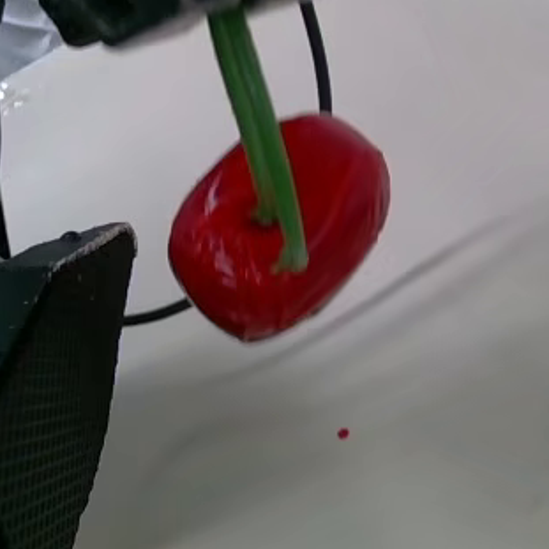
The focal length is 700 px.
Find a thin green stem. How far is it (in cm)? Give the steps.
Location: (251, 124)
Endpoints: (229, 12), (291, 271)
Apparent size = sqrt((291 - 229)^2 + (271 - 12)^2) = 266 px
Physical size: about 3.2 cm
Distance = focal length * physical size / apparent size = 700 * 3.2 / 266 = 8.4 cm
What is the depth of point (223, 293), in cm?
8.6
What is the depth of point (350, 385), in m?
0.283
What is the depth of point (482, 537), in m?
0.225
